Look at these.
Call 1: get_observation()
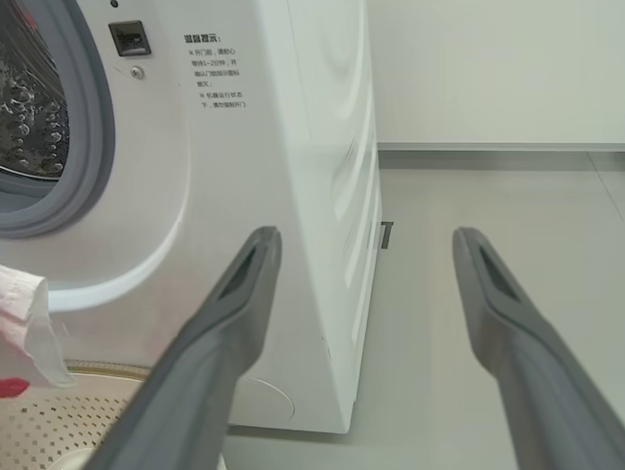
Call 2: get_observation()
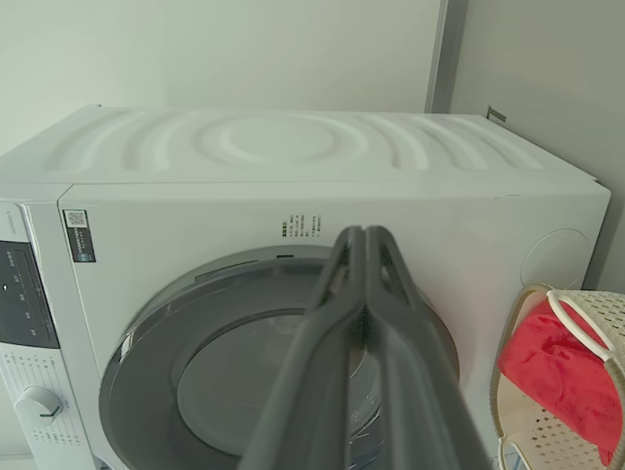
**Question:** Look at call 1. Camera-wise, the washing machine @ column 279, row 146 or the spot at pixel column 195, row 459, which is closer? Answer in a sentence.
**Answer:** Of the washing machine @ column 279, row 146 and the spot at pixel column 195, row 459, the lower depth value goes to the spot at pixel column 195, row 459.

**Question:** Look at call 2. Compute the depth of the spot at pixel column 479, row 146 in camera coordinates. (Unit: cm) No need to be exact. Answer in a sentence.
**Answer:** The distance between the camera and the spot at pixel column 479, row 146 comes out to 68 cm.

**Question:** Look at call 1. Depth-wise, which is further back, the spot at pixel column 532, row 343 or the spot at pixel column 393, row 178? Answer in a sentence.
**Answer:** When the spot at pixel column 532, row 343 and the spot at pixel column 393, row 178 are compared by camera distance, the farther is the spot at pixel column 393, row 178.

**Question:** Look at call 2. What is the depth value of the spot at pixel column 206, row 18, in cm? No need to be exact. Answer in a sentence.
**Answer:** The depth of the spot at pixel column 206, row 18 is 95 cm.

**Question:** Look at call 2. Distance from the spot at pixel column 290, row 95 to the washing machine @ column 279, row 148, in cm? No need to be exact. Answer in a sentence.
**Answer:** The estimated distance from the spot at pixel column 290, row 95 to the washing machine @ column 279, row 148 is 45 cm.

